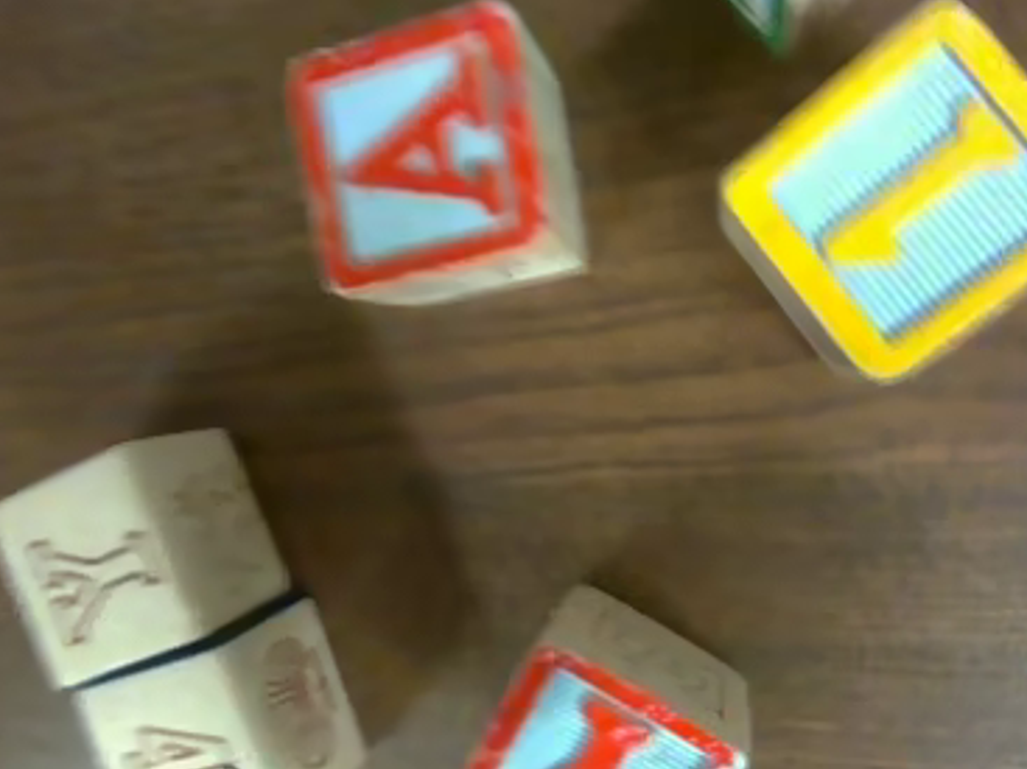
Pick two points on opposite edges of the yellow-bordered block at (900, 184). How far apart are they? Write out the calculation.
Physical span ≈ 3.1 cm
Edges: (822, 88), (1001, 310)
Apparent span = √((1001 - 822)² + (310 - 88)²) = 285 px
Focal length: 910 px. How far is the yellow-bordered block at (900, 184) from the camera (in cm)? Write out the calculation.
Distance = focal length × physical span / apparent span = 910 × 3.1 / 285 = 9.9 cm
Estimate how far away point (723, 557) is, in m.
0.139
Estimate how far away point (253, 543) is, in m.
0.152
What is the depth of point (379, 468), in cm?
15.3
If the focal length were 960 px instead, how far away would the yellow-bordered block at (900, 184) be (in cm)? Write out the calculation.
Distance = focal length × physical span / apparent span = 960 × 3.1 / 285 = 10.4 cm
